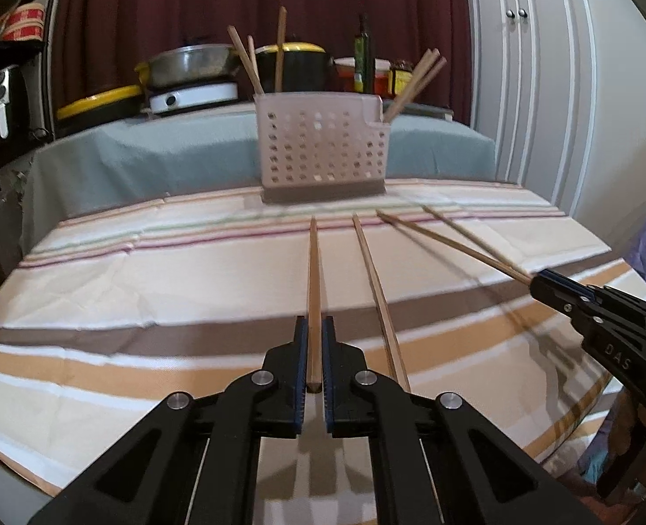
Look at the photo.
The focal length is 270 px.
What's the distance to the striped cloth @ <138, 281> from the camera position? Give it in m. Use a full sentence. Seen from the camera, the striped cloth @ <138, 281> lies at a depth of 0.218 meters.
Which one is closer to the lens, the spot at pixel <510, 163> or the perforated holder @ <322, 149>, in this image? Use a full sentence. Measured from the camera, the closer of the spot at pixel <510, 163> and the perforated holder @ <322, 149> is the perforated holder @ <322, 149>.
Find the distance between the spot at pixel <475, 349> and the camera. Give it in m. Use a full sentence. The spot at pixel <475, 349> is at a depth of 0.164 meters.
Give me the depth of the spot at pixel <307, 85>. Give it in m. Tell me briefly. The spot at pixel <307, 85> sits 0.609 meters from the camera.
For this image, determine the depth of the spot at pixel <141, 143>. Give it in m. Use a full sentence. The z-distance from the camera to the spot at pixel <141, 143> is 0.461 meters.
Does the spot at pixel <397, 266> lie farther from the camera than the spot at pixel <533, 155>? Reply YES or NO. NO
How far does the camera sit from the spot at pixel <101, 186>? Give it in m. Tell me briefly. The spot at pixel <101, 186> sits 0.468 meters from the camera.
